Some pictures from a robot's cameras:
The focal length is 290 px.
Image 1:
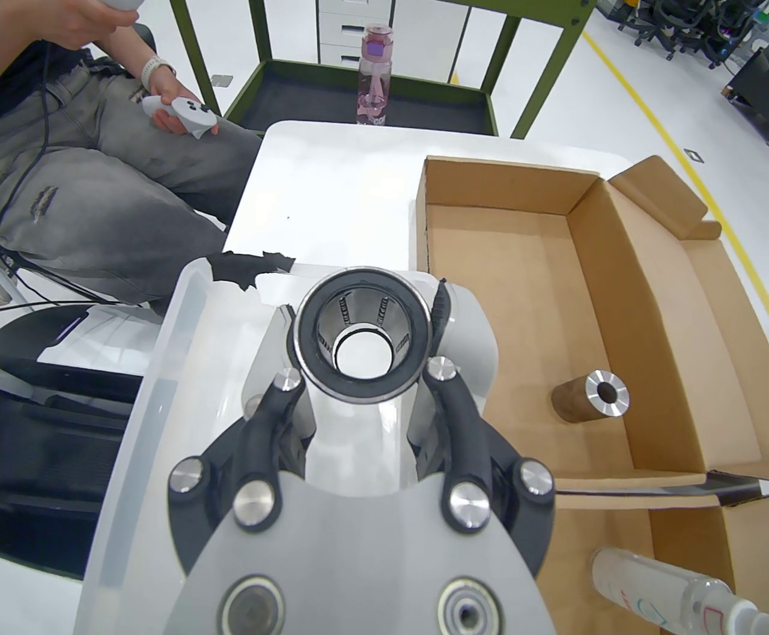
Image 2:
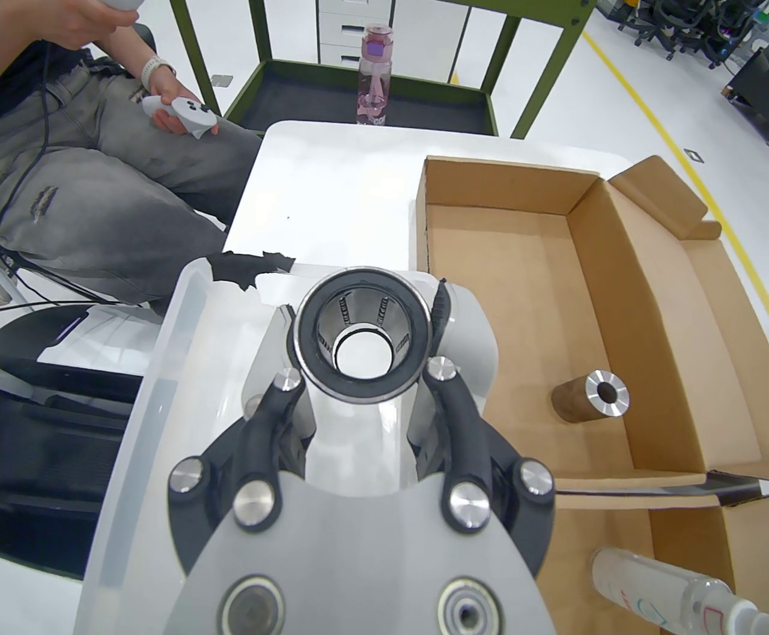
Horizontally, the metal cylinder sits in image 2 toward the right.
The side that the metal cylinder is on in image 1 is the right.
